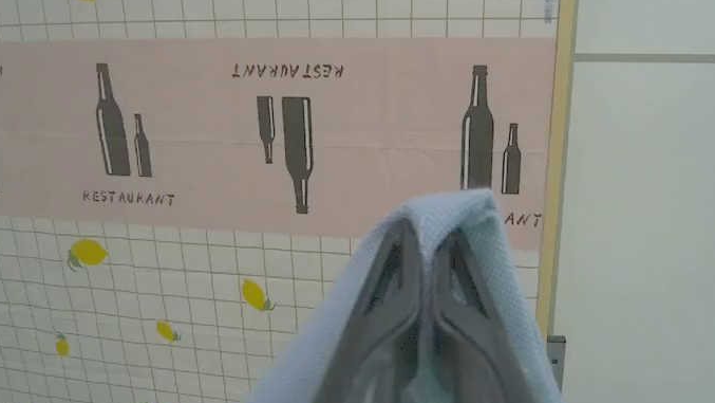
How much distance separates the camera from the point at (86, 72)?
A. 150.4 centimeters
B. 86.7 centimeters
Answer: B
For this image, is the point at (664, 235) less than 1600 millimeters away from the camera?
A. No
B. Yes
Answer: B
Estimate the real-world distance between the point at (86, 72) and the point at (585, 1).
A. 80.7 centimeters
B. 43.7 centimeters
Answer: A
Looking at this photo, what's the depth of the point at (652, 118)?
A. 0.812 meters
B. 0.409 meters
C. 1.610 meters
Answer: A
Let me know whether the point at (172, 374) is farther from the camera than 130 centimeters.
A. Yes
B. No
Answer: B
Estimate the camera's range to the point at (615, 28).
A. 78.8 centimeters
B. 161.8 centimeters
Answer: A
